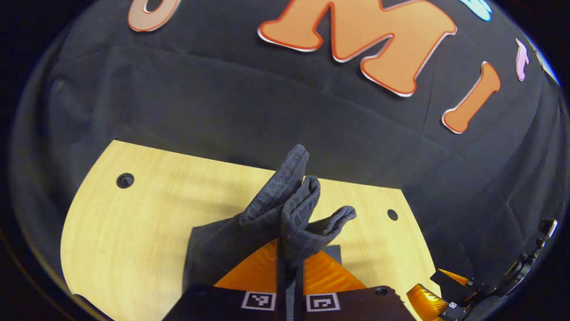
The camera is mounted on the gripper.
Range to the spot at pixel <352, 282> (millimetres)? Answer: 71 millimetres
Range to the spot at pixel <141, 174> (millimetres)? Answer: 326 millimetres
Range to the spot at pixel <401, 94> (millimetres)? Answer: 319 millimetres
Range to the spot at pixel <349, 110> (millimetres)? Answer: 360 millimetres
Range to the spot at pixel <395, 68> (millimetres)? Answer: 279 millimetres
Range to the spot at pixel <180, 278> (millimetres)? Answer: 210 millimetres
